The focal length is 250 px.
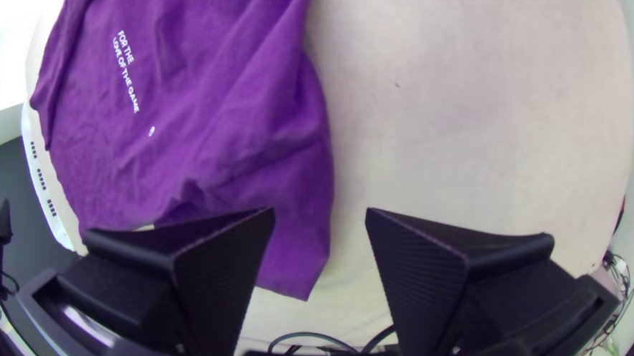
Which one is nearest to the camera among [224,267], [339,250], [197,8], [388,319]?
[224,267]

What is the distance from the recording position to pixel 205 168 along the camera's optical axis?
0.14m

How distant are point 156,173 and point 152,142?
29 mm

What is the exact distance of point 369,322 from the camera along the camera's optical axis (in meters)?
0.23

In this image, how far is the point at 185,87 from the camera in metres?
0.16

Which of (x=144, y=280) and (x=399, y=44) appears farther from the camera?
(x=399, y=44)

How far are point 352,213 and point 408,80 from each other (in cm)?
9.9

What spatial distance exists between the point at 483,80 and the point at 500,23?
1.68 inches

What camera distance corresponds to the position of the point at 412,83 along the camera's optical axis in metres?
0.13

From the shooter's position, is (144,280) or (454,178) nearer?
(144,280)

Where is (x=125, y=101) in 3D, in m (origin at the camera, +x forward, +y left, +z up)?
(0.171, 0.182, 0.065)

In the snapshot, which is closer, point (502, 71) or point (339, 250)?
point (502, 71)

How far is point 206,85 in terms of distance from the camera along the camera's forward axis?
156 mm

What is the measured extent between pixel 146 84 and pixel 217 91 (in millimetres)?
83

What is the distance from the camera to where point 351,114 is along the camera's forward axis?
147 mm

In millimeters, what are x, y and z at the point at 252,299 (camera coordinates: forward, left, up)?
(253, 74, -143)

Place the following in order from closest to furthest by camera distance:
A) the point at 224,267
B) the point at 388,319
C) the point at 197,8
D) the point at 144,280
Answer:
1. the point at 144,280
2. the point at 224,267
3. the point at 197,8
4. the point at 388,319

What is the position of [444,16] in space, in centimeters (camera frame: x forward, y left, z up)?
(10.9, -7.7, 9.5)

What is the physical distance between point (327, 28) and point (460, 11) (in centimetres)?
8.6

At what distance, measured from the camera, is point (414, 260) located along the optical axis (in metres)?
0.07

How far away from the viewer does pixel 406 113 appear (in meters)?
0.14

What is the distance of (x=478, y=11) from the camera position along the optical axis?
0.330 ft

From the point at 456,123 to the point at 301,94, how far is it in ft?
0.32
